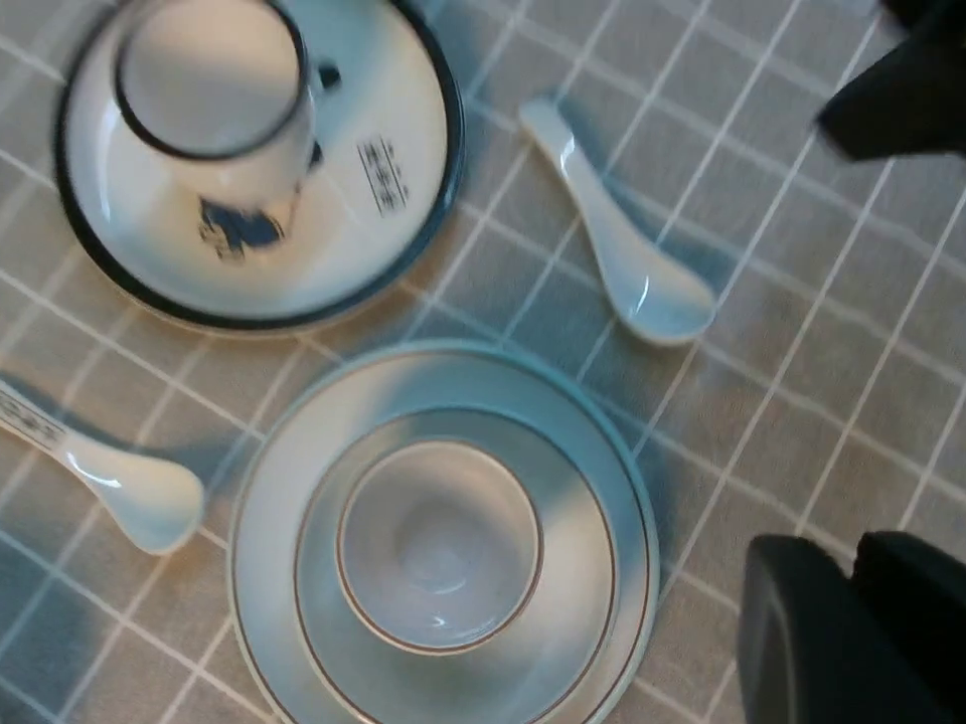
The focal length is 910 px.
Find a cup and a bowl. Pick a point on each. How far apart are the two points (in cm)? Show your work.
Cup: at (214, 102), depth ~ 37.3 cm
Bowl: at (438, 526), depth ~ 37.3 cm
Offset across the image ~ 19.7 cm
Depth offset = 37.3 - 37.3 = 0.0 cm
Total distance = sqrt(offset across the image**2 + depth offset**2) = sqrt(19.7**2 + 0.0**2) = 19.7 cm
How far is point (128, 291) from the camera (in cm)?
41.0
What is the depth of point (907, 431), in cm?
41.8
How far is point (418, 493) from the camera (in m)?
0.363
